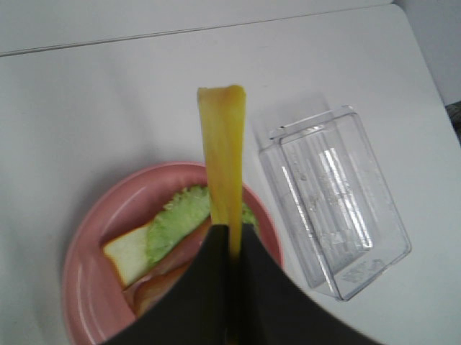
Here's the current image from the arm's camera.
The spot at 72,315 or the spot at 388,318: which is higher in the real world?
the spot at 72,315
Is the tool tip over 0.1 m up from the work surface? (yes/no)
yes
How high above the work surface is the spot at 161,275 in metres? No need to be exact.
0.04 m
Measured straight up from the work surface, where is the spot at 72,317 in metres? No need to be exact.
0.02 m
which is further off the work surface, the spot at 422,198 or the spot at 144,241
the spot at 144,241
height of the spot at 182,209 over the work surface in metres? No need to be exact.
0.03 m
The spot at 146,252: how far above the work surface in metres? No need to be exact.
0.03 m
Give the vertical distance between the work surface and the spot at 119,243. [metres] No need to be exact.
0.03 m
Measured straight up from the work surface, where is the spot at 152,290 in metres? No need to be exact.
0.04 m
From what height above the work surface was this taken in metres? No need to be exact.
0.35 m
